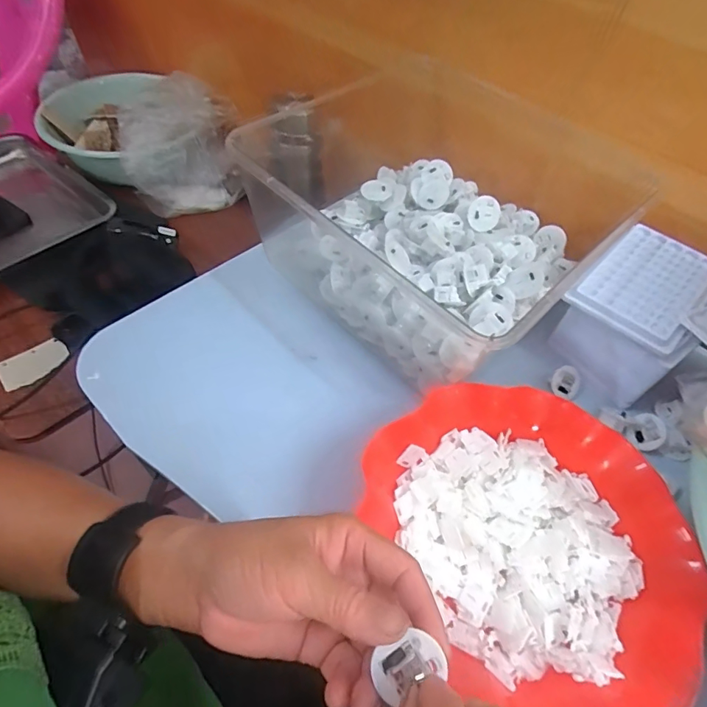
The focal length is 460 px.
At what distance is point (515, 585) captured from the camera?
0.33 metres

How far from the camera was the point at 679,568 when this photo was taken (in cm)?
30.2

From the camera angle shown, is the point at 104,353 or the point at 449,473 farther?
the point at 104,353

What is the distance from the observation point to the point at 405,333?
386mm

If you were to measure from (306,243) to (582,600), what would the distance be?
0.40 meters

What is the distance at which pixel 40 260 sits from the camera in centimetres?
69.2

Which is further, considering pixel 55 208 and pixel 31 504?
pixel 55 208

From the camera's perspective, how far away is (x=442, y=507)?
346 millimetres

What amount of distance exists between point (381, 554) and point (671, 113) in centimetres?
56.0

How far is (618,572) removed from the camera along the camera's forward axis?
0.32 meters

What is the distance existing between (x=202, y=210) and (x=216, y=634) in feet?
2.44

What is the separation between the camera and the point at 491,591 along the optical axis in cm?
32.9

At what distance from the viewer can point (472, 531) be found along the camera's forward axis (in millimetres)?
342

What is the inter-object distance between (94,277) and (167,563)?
556mm

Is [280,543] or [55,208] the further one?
[55,208]

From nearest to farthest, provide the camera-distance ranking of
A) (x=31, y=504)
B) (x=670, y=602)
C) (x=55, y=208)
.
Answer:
(x=31, y=504) → (x=670, y=602) → (x=55, y=208)

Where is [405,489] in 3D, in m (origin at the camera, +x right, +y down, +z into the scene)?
(0.039, 0.101, 0.343)

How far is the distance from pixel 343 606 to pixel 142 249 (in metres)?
0.61

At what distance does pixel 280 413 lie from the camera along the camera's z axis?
0.42 m

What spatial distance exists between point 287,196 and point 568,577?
0.35 meters

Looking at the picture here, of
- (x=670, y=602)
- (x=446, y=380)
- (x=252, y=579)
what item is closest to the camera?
(x=252, y=579)

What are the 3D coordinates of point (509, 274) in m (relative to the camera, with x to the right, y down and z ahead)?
(0.131, -0.066, 0.386)

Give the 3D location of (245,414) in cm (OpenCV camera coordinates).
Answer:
(-9.7, 5.5, 41.4)
